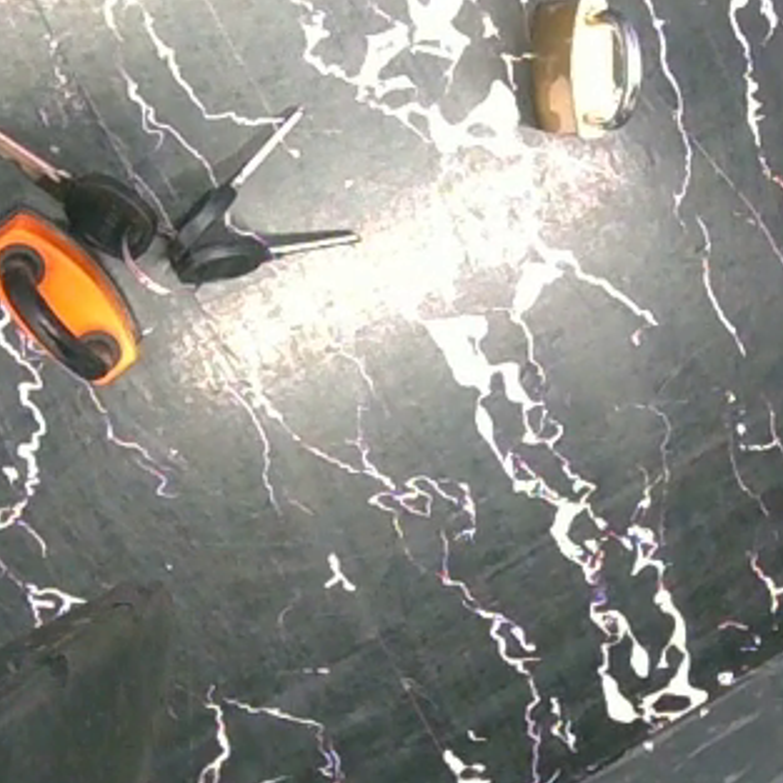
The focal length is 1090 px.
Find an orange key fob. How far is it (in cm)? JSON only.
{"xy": [53, 288], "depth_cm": 25.5}
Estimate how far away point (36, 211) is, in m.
0.29
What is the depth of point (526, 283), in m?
0.34
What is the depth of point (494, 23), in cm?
31.2
